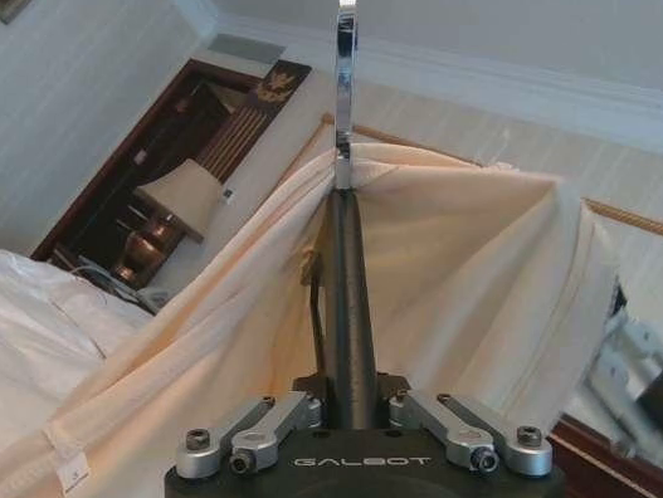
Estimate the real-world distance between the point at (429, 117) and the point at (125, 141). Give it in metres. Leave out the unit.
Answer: 2.22
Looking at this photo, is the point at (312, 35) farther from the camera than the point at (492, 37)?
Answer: yes
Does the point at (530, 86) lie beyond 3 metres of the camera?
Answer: no
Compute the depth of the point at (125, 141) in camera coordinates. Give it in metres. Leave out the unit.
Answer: 3.55
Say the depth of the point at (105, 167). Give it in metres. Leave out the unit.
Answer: 3.50
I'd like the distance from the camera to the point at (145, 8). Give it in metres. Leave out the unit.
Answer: 3.39
